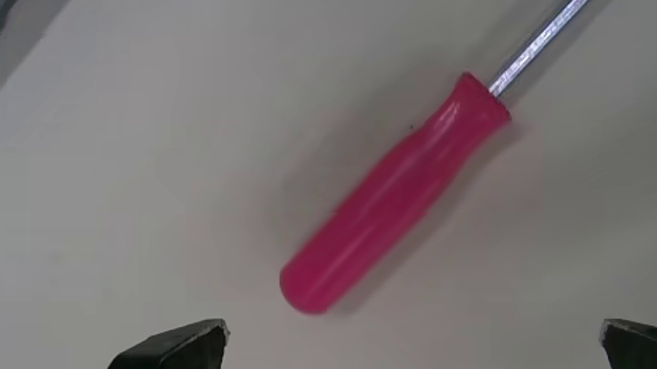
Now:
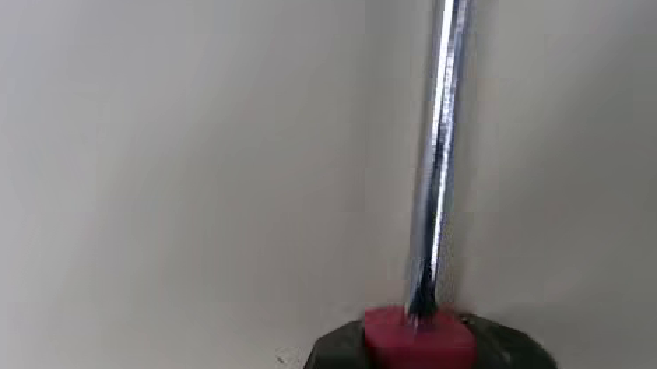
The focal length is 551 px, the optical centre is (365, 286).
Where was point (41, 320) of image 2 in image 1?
[262, 46]
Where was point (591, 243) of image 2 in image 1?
[608, 96]
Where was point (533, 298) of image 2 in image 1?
[562, 119]
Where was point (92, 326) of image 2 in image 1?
[292, 59]
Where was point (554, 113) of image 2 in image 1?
[613, 6]
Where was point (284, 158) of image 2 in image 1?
out of view
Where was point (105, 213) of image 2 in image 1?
out of view
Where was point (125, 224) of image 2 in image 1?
out of view
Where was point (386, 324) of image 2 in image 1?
[472, 101]
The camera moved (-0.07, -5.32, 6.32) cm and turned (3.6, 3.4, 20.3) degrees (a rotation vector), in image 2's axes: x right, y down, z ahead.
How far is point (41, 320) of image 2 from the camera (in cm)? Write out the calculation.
Same point in image 1: (262, 46)
Lens distortion: small
With the camera's turn undone = (262, 46) rotated by (-3.6, -3.4, -20.3) degrees = (160, 137)
Parallax in y = 137 - 320 = -183 px
Pixels from centre = 137 - 286 = -149 px
Depth = (focal length · move down - pixels from centre · move ahead) / parallax = (551 · (-5.32) - (-149) · 6.32) / (-183) = (-2931.32 - (-941.68)) / (-183) = -1989.64 / (-183) = 10.9 cm
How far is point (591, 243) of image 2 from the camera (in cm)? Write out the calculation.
Same point in image 1: (608, 96)
Lens distortion: small
With the camera's turn undone = (608, 96) rotated by (-3.6, -3.4, -20.3) degrees = (495, 73)
Parallax in y = 73 - 243 = -170 px
Pixels from centre = 73 - 286 = -213 px
Depth = (focal length · move down - pixels from centre · move ahead) / parallax = (551 · (-5.32) - (-213) · 6.32) / (-170) = (-2931.32 - (-1346.16)) / (-170) = -1585.16 / (-170) = 9.3 cm
